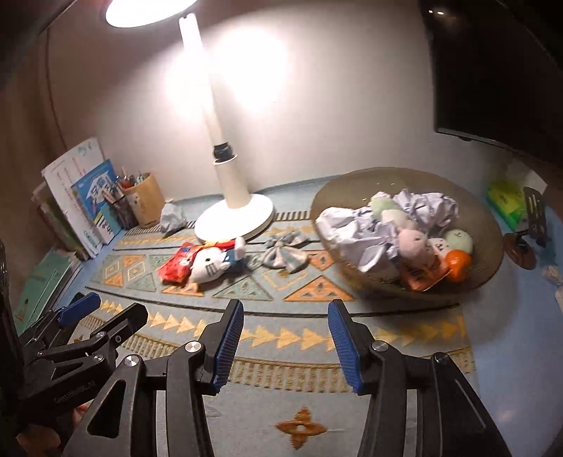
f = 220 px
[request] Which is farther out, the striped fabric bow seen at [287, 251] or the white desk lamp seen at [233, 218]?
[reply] the white desk lamp
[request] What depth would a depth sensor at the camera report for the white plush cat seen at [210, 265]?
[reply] 28.0 cm
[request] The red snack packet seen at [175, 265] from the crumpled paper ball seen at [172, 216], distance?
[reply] 15.5 cm
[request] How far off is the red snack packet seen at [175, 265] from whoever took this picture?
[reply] 30.6 cm
